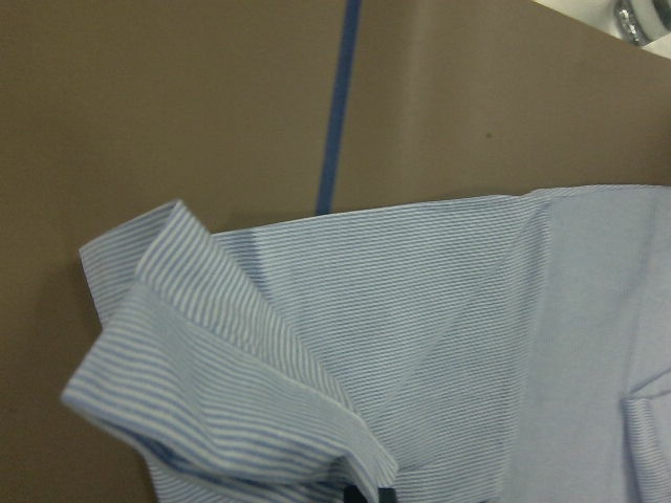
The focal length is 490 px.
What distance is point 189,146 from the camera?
25.6 cm

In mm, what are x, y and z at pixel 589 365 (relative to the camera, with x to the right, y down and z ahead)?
(176, 77, 339)

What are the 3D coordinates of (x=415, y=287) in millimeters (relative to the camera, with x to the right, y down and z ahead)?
(47, 20, 287)

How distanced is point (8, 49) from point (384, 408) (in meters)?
0.264

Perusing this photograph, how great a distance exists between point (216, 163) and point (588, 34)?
29.3 centimetres

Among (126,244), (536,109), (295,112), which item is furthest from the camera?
(536,109)

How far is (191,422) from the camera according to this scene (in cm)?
15.7

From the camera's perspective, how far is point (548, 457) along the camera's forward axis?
0.323 metres

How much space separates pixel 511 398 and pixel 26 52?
0.332 metres

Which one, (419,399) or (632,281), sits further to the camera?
(632,281)

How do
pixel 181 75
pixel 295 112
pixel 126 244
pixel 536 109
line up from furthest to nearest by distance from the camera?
pixel 536 109, pixel 295 112, pixel 181 75, pixel 126 244

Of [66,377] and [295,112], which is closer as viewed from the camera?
[66,377]

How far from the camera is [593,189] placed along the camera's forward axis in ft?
1.143

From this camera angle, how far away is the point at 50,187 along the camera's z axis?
23.3 centimetres

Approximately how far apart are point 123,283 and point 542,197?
265 mm

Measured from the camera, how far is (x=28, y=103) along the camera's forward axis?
0.231 meters

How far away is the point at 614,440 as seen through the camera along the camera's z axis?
1.131ft

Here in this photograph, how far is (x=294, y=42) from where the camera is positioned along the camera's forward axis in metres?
0.280

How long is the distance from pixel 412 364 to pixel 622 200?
0.682ft

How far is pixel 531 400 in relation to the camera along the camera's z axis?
1.053ft

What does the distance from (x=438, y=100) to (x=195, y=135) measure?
154mm

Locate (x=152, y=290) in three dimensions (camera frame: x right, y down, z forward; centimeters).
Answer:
(-6.9, 1.4, 18.4)

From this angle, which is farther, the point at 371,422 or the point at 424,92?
the point at 424,92
